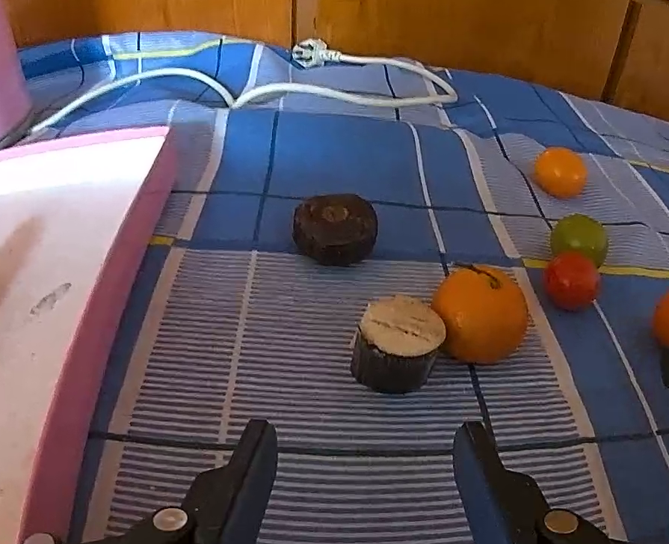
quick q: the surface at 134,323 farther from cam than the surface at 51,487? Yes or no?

yes

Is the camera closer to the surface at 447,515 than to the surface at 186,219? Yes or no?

yes

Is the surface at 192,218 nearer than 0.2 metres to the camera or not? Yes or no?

no

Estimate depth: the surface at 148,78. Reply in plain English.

Maybe 0.394 metres.

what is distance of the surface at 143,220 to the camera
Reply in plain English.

I'd say 0.198 metres.

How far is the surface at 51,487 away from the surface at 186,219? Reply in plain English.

Estimated: 0.158 metres.

